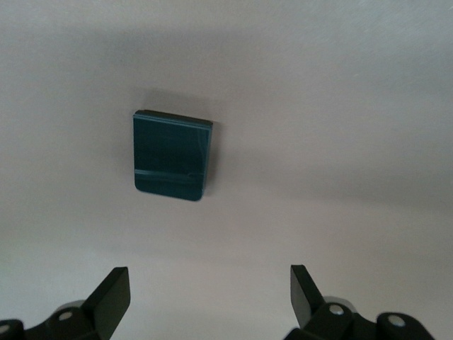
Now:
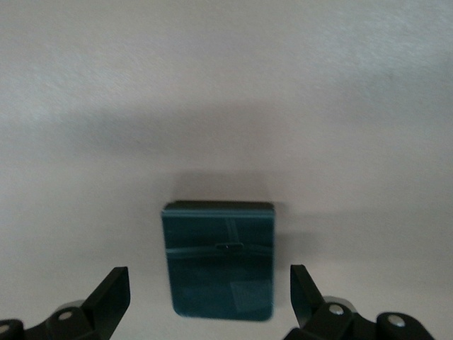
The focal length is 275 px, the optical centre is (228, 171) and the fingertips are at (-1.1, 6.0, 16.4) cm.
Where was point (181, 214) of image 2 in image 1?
[147, 118]
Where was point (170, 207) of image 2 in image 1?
[139, 112]
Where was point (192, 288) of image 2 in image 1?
[149, 172]
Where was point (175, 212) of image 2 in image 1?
[143, 116]
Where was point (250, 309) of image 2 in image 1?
[186, 191]
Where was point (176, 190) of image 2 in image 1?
[145, 102]
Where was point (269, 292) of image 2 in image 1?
[200, 182]
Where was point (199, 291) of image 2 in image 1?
[154, 174]
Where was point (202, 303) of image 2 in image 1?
[154, 184]
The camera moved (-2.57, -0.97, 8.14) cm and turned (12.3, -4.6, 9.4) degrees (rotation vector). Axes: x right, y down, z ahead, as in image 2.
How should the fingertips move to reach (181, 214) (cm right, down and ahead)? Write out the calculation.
In image 1: (147, 118)
Lens distortion: small
Corrected for the turn = (147, 118) rotated by (-12.3, 4.6, -9.4) degrees = (169, 190)
Shift in y = 190 - 214 = -24 px
Pixels from centre = 190 - 171 = 19 px
Depth = (focal length × move down - pixels from centre × move ahead) / shift = (275 × (-0.97) - 19 × 8.14) / (-24) = (-266.75 - 154.66) / (-24) = -421.41 / (-24) = 17.6 cm
Right of the camera = (x - centre x) × depth / focal length = (181 - 228) × 17.6 / 275 = -3.0 cm
Down from the camera = (y - centre y) × depth / focal length = (214 - 171) × 17.6 / 275 = 2.8 cm
Offset = (right, down, depth) - fingertips = (-3.0, 2.8, 17.6) - (-1.1, 6.0, 16.4) = (-1.9, -3.2, 1.2) cm
Is that point where the fingertips would close? no
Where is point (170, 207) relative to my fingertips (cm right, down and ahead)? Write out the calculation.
In image 1: (139, 112)
Lens distortion: small
Corrected for the turn = (139, 112) rotated by (-12.3, 4.6, -9.4) degrees = (161, 185)
Shift in y = 185 - 207 = -22 px
Pixels from centre = 185 - 171 = 14 px
Depth = (focal length × move down - pixels from centre × move ahead) / shift = (275 × (-0.97) - 14 × 8.14) / (-22) = (-266.75 - 113.96) / (-22) = -380.71 / (-22) = 17.3 cm
Right of the camera = (x - centre x) × depth / focal length = (170 - 228) × 17.3 / 275 = -3.6 cm
Down from the camera = (y - centre y) × depth / focal length = (207 - 171) × 17.3 / 275 = 2.3 cm
Offset = (right, down, depth) - fingertips = (-3.6, 2.3, 17.3) - (-1.1, 6.0, 16.4) = (-2.5, -3.7, 0.9) cm
Is that point where the fingertips would close? no
